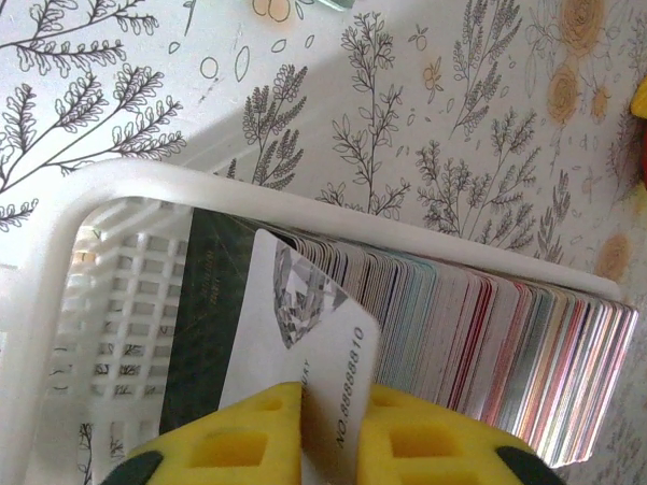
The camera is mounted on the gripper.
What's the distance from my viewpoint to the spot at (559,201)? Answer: Around 24.9 cm.
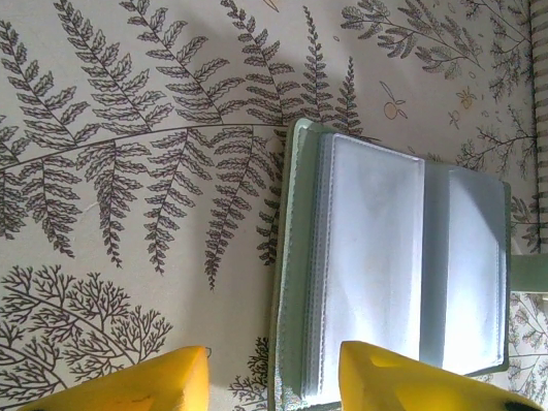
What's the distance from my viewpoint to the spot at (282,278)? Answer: Around 13.4 cm.
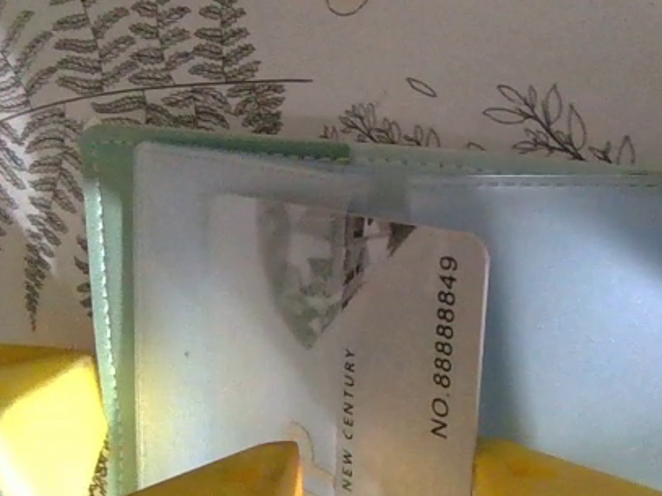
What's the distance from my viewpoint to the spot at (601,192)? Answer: Around 8.5 cm.
